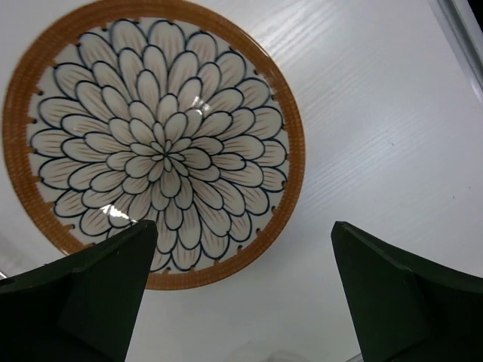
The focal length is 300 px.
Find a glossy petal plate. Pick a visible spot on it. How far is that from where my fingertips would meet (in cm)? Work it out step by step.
Where the fingertips would meet: at (241, 227), depth ≈ 14.9 cm
Glossy petal plate: at (148, 111), depth ≈ 22.5 cm
Forward = object depth − fingertip depth = 22.5 − 14.9 = 7.6 cm
Right of the fingertips ≈ -7.2 cm
Down from the fingertips ≈ -7.8 cm
Straight-line distance = √(forward² + right² + down²) = √(7.6² + (-7.2)² + (-7.8)²) = 13.1 cm
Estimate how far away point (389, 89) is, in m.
0.23
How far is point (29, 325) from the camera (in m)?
0.06
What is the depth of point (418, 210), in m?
0.26
